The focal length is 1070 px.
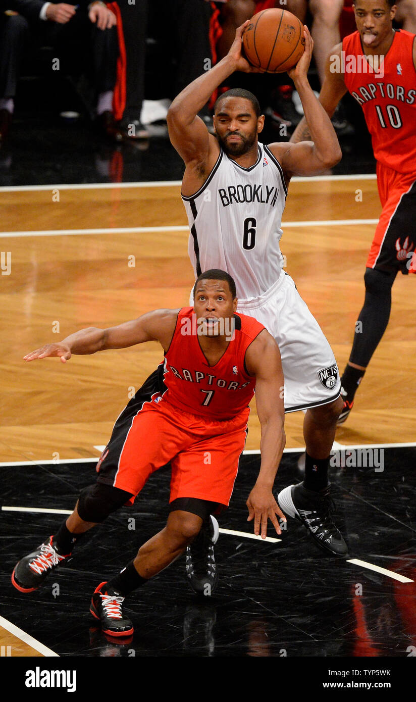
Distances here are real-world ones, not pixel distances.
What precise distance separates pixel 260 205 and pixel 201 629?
5.89 feet

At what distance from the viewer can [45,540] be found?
474cm

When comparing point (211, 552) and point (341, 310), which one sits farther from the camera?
point (341, 310)

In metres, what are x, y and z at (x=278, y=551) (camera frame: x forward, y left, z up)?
(4.81, -0.32, -0.90)

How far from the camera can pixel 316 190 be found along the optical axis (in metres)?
10.3

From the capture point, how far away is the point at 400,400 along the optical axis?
6.38 m

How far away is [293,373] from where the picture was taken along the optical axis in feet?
15.5

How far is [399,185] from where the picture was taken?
5.83 meters

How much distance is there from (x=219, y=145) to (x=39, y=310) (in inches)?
128

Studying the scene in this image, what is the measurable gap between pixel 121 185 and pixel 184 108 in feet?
19.6

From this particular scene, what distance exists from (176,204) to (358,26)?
13.9 feet

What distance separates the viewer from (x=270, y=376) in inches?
162

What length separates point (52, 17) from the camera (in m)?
11.1

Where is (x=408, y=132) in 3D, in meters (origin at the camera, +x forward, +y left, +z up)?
(5.74, -1.07, 1.17)

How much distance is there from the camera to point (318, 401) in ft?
15.4

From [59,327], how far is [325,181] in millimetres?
4283

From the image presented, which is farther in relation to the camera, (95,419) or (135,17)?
(135,17)

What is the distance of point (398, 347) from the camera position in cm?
708

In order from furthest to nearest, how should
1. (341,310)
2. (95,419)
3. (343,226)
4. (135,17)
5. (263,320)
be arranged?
(135,17), (343,226), (341,310), (95,419), (263,320)

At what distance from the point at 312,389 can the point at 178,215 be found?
5.00m

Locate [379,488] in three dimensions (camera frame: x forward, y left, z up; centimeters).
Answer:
(541, -86, -69)
